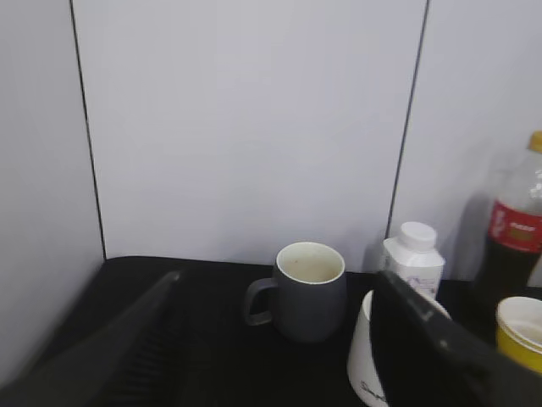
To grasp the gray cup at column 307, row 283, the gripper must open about 3.5 in.
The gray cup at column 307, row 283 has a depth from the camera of 16.4 in.
